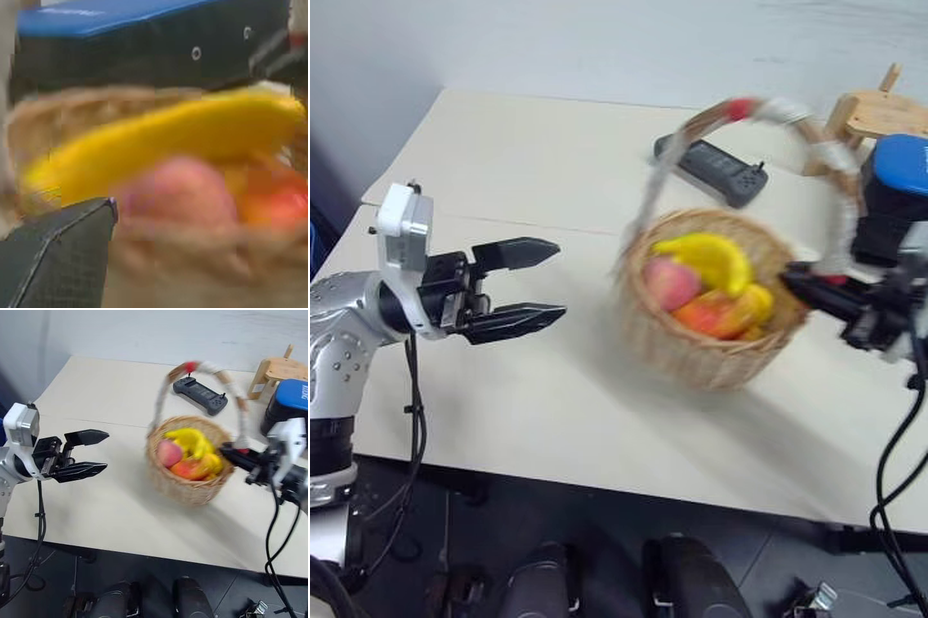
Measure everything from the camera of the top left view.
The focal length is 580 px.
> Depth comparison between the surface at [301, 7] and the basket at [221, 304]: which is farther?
The surface at [301, 7].
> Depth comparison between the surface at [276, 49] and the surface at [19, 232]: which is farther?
The surface at [276, 49].
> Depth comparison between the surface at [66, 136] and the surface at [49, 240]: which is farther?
The surface at [66, 136].
